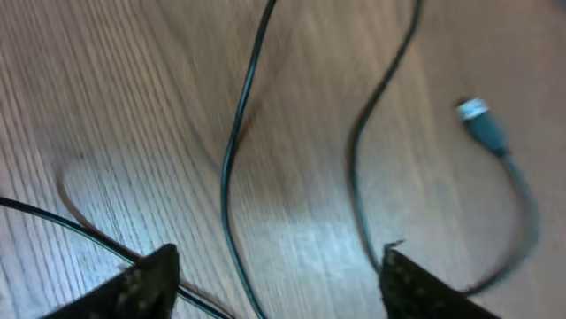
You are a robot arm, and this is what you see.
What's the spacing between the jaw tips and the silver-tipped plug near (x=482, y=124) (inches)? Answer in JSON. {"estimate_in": 7.7}
